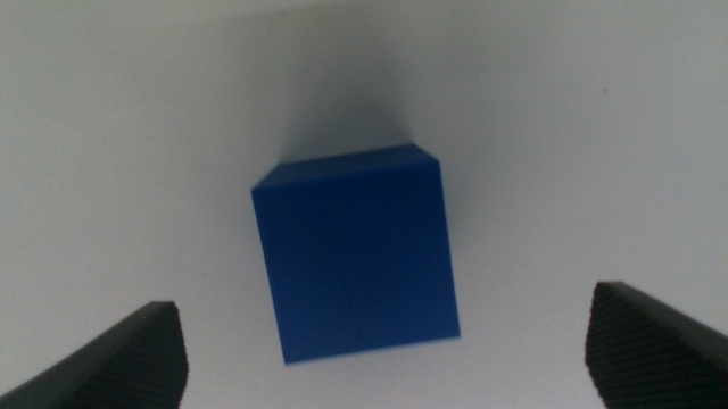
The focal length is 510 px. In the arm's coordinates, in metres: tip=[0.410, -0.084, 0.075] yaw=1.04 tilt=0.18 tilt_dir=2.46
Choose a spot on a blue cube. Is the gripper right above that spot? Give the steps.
Blue cube: at (358, 261)
Going straight down, the gripper lands at: (380, 296)
Gap right in the picture ≈ -0.005 m
Gap up in the picture ≈ 0.011 m
Picture right, in the arm's axes = (cos(yaw), sin(yaw)) = (cos(1.04), sin(1.04)) = (0.506, 0.862)
Picture up, in the arm's axes = (-sin(yaw), cos(yaw)) = (-0.862, 0.506)
Move = gap right × picture right + gap up × picture up = -0.005 × (0.506, 0.862) + 0.011 × (-0.862, 0.506) = (-0.012, 0.001) m
Goal = tip + move = (0.410, -0.084) + (-0.012, 0.001) = (0.398, -0.083) m
Length of the move = √((-0.012)² + 0.001²) = 0.012 m
Lined up (within 0.02 m)? 0.012 < 0.02, so yes
